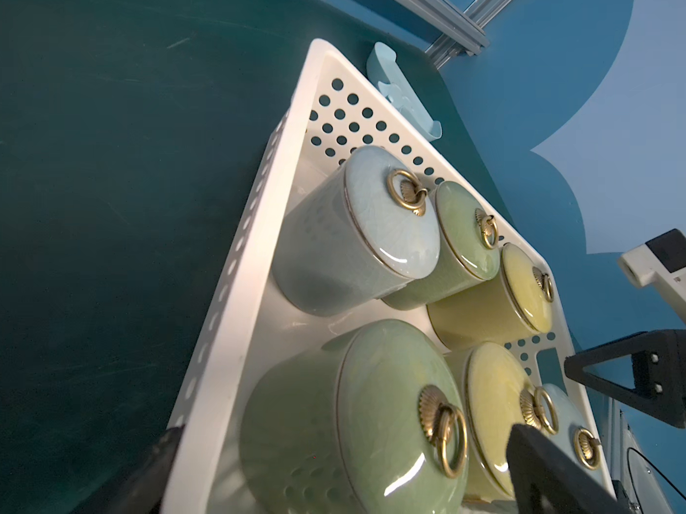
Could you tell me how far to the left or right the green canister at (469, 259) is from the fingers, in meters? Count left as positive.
-0.076

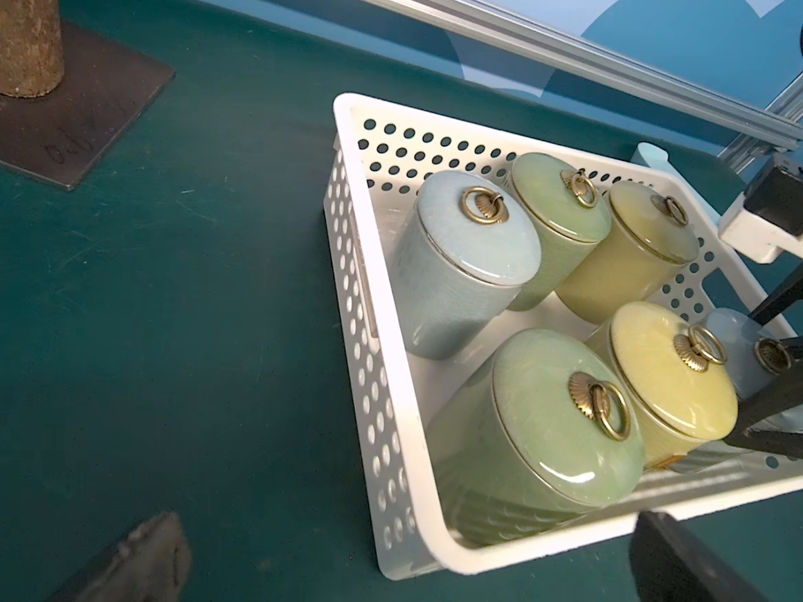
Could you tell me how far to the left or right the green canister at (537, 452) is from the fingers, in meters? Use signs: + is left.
-0.050

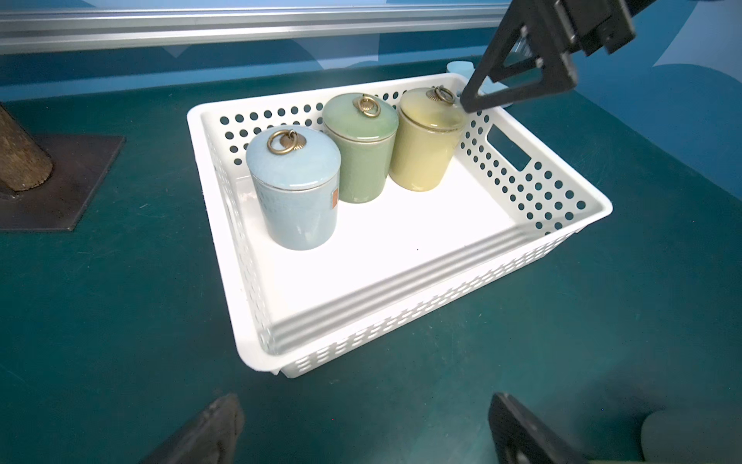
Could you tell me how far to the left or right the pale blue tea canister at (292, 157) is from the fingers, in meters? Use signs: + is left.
0.059

